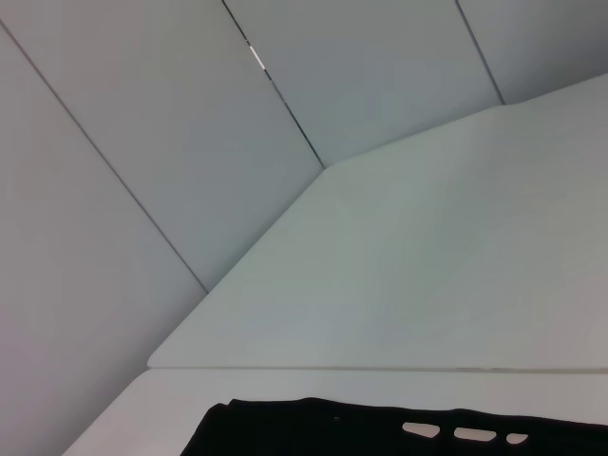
Operator: What's the depth of the surface at x=383, y=28 in this frame?
Robot: about 980 millimetres
Operator: What's the depth of the surface at x=432, y=341 in this frame?
Robot: about 529 millimetres
Operator: What's the depth of the surface at x=382, y=276 in this frame?
Robot: about 686 millimetres
Operator: What's the depth of the surface at x=270, y=89 in this frame?
Robot: about 1148 millimetres
Operator: What's the depth of the surface at x=514, y=15 in this frame?
Robot: about 874 millimetres
